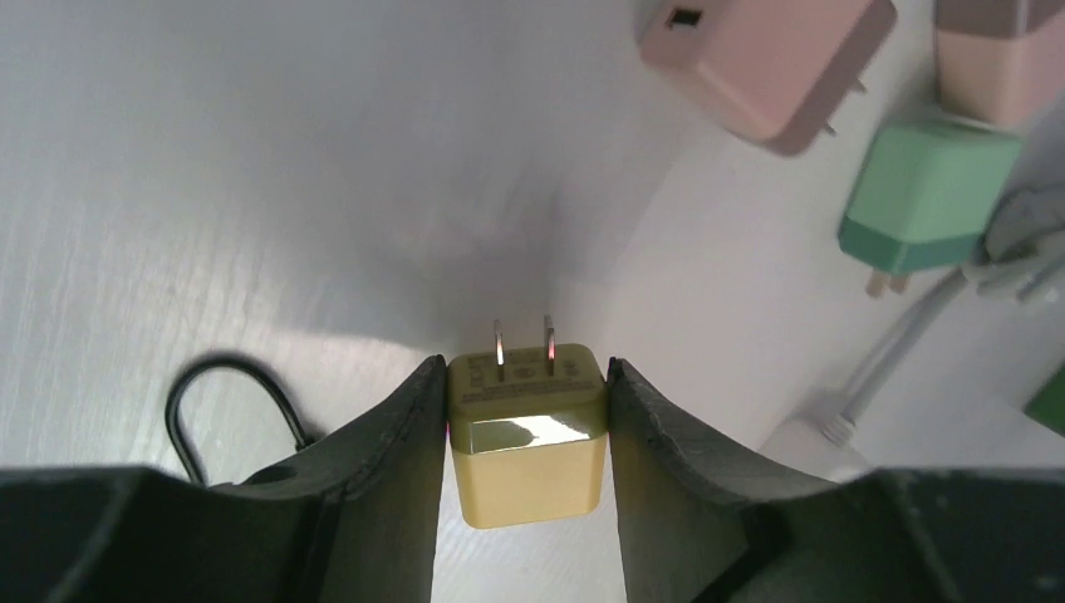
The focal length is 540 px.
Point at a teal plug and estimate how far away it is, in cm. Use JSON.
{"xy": [937, 168], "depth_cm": 16.3}
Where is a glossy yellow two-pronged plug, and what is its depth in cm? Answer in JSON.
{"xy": [526, 395], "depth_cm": 13.1}
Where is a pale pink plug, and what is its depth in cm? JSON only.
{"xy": [766, 59], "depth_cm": 11.7}
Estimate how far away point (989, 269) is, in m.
0.220
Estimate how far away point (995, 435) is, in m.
0.379
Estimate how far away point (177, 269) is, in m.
0.118
